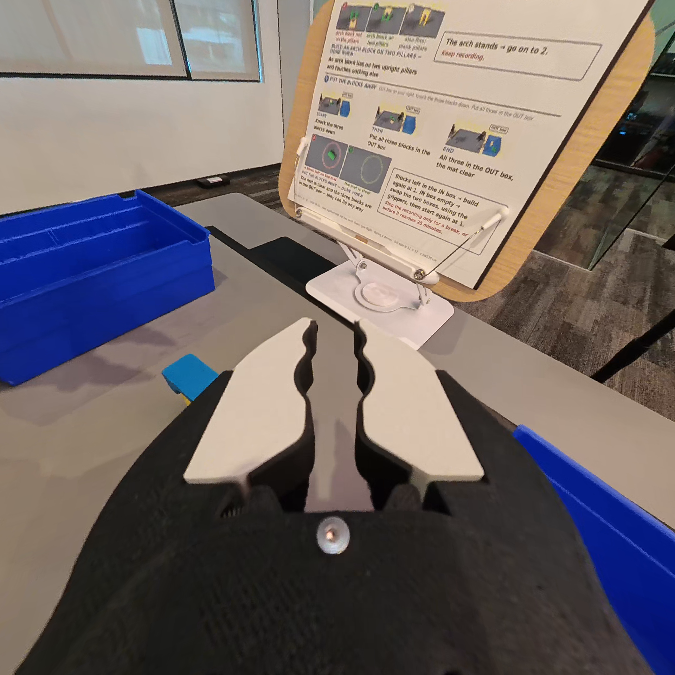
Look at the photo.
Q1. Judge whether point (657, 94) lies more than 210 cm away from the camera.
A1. Yes

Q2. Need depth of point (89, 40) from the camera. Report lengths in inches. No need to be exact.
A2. 74 in

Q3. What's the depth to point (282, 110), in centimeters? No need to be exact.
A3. 300 cm

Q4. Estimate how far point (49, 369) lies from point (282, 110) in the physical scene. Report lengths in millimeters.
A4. 3616 mm

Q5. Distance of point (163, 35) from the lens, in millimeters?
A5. 2112 mm

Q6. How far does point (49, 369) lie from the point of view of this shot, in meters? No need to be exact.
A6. 0.34 m

